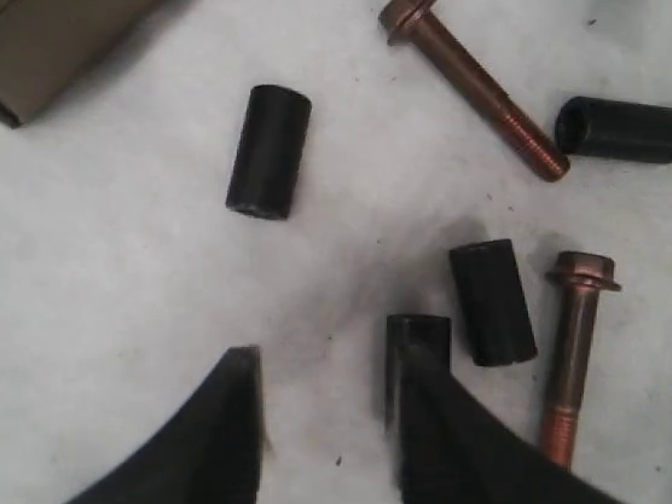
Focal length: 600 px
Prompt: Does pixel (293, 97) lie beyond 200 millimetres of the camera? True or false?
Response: False.

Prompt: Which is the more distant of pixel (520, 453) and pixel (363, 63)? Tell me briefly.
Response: Pixel (363, 63), it's more distant.

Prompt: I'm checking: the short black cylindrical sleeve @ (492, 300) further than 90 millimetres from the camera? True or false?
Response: True.

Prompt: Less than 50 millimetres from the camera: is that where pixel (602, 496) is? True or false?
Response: False.

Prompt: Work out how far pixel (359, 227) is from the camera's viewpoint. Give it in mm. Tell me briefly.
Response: Looks like 163 millimetres.

